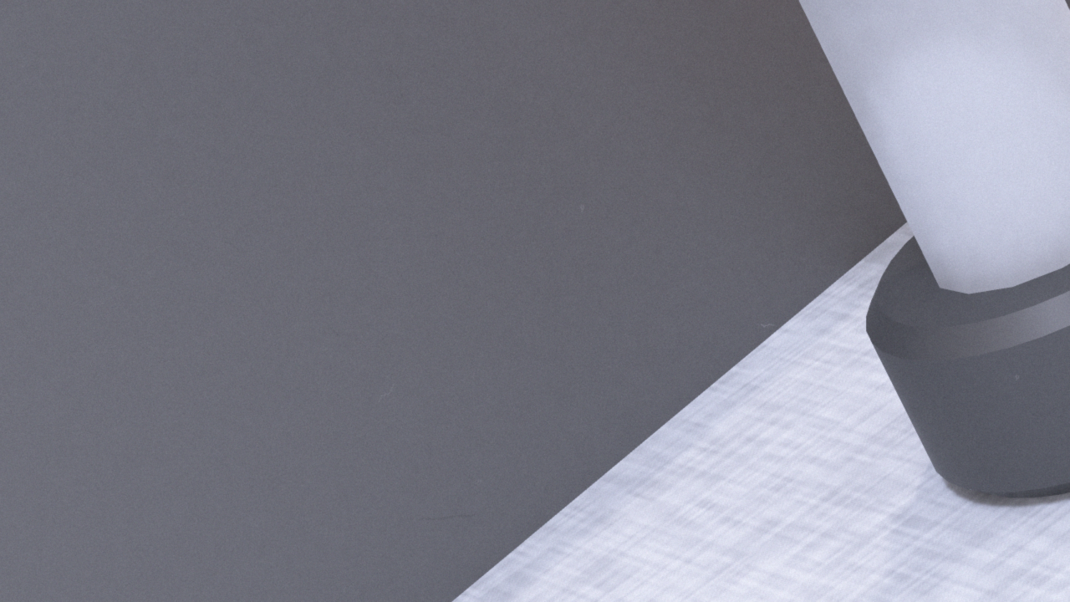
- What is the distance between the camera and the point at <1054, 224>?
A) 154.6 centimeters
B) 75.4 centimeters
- B
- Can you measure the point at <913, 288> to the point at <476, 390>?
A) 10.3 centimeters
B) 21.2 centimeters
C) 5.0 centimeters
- A
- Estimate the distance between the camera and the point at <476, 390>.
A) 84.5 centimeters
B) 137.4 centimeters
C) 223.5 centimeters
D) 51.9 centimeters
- A
